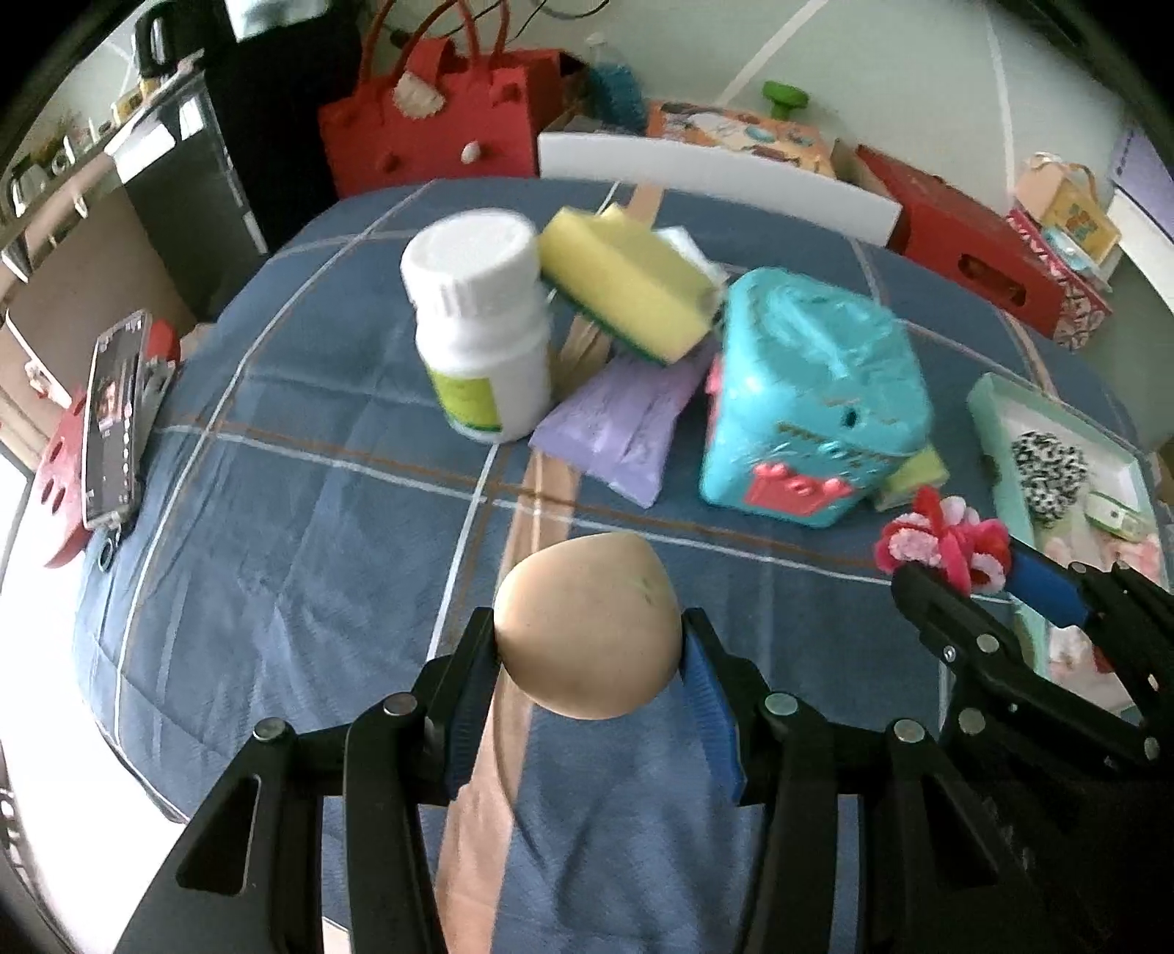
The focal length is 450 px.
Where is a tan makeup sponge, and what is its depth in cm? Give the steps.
Location: (588, 614)
Opposite edges: (502, 658), (676, 600)
Size in pixels = sqrt((676 - 502)**2 + (658 - 600)**2) = 183 px
Actual size ~ 4.5 cm
Depth = focal length * actual size / size in pixels = 450 * 4.5 / 183 = 11.1 cm
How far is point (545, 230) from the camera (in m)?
0.154
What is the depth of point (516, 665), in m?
0.104
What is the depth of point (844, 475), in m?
0.147
